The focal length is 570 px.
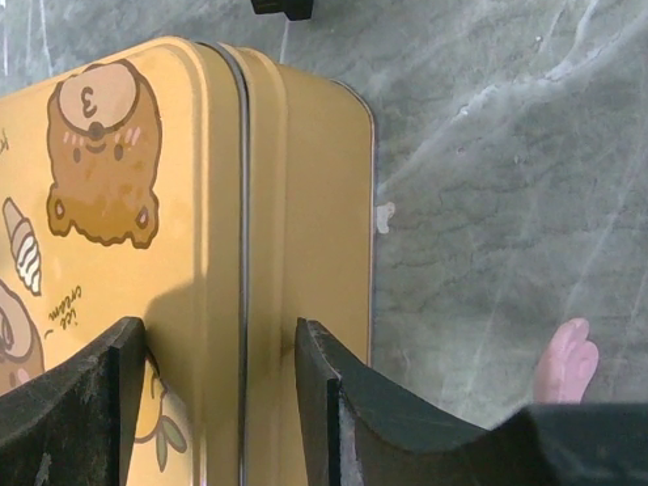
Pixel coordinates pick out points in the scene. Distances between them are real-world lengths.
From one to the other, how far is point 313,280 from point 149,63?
0.070m

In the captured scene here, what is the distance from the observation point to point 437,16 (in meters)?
0.172

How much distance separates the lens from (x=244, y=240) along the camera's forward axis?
0.446 ft

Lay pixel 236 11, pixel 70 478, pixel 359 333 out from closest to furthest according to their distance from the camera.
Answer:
1. pixel 70 478
2. pixel 359 333
3. pixel 236 11

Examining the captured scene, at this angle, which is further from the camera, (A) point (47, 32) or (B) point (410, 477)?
(A) point (47, 32)

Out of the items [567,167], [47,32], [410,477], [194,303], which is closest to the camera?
[410,477]

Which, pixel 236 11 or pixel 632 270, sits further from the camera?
pixel 236 11

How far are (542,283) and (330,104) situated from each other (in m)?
0.074

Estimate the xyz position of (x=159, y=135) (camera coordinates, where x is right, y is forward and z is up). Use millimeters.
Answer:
(-41, 138, 27)

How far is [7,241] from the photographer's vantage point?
0.196 metres

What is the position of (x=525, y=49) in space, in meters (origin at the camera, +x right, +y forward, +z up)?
(0.052, 0.159, 0.051)

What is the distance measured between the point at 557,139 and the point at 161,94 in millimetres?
100

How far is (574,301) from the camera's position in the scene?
152 millimetres

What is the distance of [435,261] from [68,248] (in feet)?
0.367

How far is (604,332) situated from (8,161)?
191mm

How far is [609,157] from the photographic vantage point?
0.484 ft

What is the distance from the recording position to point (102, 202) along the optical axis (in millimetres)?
155

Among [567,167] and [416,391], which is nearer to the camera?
[567,167]

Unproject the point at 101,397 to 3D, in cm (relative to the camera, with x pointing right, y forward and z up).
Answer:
(-4.1, 10.0, -2.9)

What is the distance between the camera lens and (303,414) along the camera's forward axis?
12.7cm

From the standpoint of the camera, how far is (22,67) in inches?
12.62

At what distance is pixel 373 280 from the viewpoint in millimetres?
184

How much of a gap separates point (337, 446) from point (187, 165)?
0.075 m
